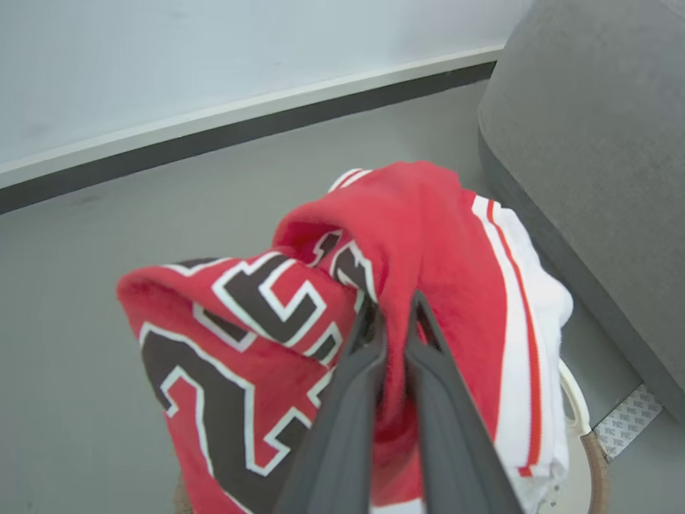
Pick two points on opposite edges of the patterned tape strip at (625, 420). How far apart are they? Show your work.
Physical size ~ 4.4 cm
Edges: (615, 409), (639, 435)
Apparent size = sqrt((639 - 615)**2 + (435 - 409)**2) = 35 px
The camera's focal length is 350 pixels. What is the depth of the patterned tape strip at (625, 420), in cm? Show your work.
Depth = focal length * physical size / apparent size = 350 * 4.4 / 35 = 44.0 cm
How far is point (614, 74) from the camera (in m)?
0.314
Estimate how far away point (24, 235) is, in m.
0.448
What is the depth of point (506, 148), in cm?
46.0
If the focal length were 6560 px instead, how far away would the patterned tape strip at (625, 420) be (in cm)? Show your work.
Depth = focal length * physical size / apparent size = 6560 * 4.4 / 35 = 824.7 cm
